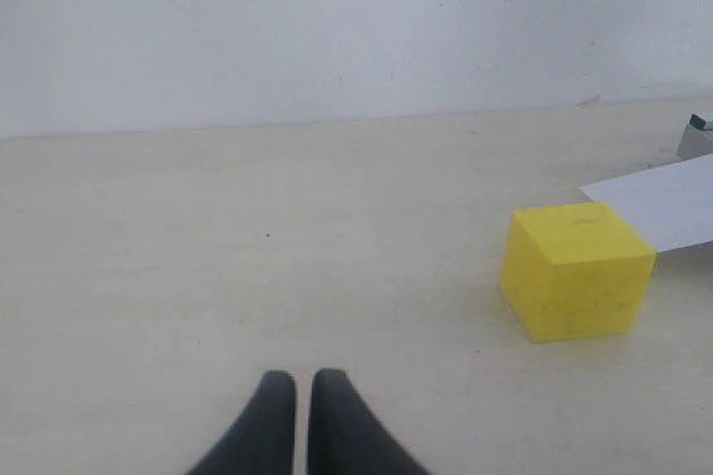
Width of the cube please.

3.6 inches.

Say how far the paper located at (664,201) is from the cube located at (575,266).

7.2 inches.

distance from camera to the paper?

18.8 inches.

